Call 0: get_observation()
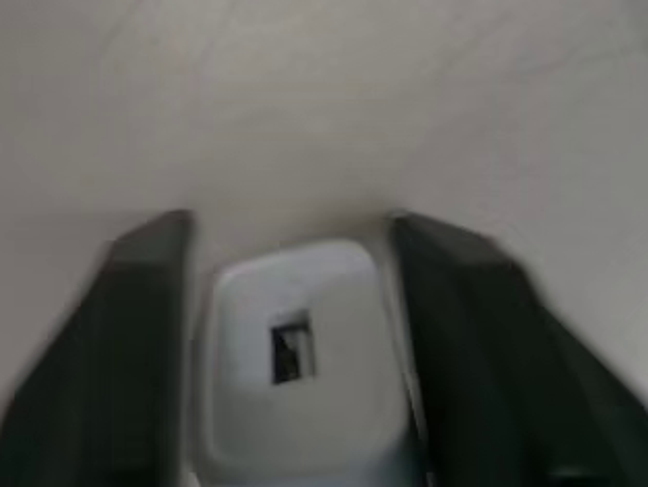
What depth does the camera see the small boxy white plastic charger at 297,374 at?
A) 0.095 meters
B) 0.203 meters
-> A
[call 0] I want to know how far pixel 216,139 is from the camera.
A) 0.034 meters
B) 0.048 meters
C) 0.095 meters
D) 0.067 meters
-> C
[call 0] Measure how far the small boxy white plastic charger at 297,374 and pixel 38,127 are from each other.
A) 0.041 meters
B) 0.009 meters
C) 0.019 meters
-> A
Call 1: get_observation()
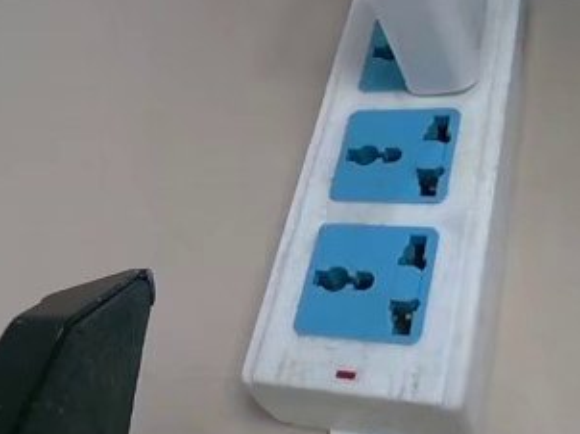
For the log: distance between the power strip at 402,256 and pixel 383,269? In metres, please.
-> 0.006 meters
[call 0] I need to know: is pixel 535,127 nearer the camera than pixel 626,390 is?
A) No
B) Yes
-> A
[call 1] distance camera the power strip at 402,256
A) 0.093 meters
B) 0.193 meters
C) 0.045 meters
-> B
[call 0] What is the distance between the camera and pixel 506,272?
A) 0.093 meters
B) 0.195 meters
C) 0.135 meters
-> A
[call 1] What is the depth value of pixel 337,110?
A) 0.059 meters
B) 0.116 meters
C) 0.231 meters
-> C
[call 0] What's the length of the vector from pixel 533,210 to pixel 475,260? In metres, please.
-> 0.015 meters
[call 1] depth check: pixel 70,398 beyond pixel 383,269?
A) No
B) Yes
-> A
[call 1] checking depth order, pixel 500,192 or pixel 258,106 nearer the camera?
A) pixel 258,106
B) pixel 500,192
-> B
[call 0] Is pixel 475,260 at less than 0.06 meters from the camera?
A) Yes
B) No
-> B
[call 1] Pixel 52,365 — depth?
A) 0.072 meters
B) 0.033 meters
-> A
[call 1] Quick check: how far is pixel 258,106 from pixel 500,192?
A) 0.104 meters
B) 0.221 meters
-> A
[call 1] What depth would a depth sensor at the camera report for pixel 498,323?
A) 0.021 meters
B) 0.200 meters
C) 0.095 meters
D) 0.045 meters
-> B
